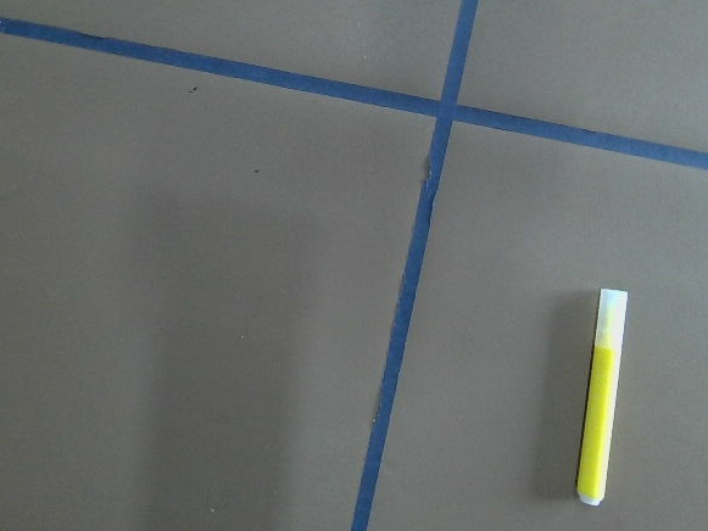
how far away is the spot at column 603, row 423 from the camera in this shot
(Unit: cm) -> Roughly 35.7 cm
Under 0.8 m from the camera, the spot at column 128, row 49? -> Yes
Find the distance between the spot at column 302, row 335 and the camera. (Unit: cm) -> Roughly 36.0 cm
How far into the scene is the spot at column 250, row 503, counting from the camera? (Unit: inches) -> Roughly 14.4 in
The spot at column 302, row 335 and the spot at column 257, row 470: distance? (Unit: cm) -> Roughly 9.3 cm
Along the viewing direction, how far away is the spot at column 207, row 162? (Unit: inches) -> Roughly 14.0 in
